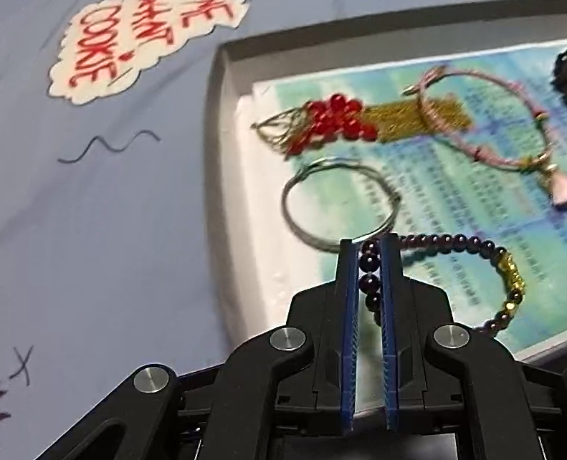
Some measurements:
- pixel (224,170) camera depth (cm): 18.4
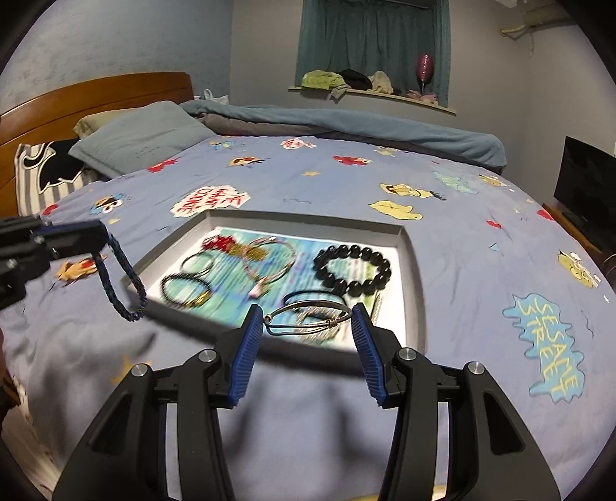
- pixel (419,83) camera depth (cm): 198.2
